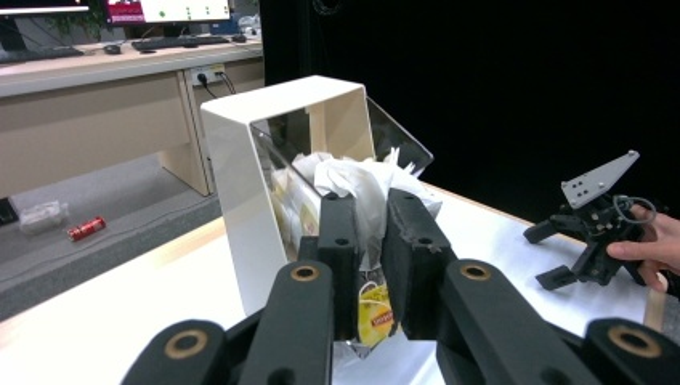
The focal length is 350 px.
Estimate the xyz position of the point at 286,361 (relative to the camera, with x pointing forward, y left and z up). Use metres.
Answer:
(0.049, 0.008, -0.024)

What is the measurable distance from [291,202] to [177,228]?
1.573m

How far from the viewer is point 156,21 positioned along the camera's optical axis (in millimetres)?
1702

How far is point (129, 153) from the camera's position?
1.529 metres

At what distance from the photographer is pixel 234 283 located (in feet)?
1.481

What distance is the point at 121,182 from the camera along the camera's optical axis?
203.2cm

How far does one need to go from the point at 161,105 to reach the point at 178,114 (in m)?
0.092

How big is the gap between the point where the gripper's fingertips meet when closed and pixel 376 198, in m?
0.009

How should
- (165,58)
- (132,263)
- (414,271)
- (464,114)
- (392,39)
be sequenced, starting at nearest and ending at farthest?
(414,271)
(132,263)
(464,114)
(392,39)
(165,58)

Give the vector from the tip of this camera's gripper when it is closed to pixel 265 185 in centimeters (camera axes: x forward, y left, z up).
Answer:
(14.7, 6.5, 1.3)

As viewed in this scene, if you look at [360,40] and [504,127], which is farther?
[360,40]

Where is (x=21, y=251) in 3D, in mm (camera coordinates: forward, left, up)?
(1506, 1388, -254)

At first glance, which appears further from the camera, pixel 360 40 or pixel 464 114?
pixel 360 40

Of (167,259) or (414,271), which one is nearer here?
(414,271)

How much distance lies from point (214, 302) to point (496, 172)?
3.011 ft

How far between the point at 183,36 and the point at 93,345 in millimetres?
1905

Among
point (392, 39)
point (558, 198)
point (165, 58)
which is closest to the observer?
point (558, 198)

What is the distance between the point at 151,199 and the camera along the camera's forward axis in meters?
1.875

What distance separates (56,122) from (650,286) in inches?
68.09

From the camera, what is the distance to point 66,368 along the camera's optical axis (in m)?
0.353

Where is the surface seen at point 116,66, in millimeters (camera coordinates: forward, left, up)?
(1353, 877, 495)

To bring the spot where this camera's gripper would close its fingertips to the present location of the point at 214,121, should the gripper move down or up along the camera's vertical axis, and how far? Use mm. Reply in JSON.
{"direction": "up", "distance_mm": 64}

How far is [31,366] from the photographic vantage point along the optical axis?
35.4 cm

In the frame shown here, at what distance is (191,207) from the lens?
5.931 ft

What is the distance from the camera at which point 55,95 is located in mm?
1264

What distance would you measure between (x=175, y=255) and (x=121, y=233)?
4.482ft

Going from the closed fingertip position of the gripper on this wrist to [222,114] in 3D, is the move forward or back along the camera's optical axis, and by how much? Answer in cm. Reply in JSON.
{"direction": "forward", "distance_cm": 15.0}
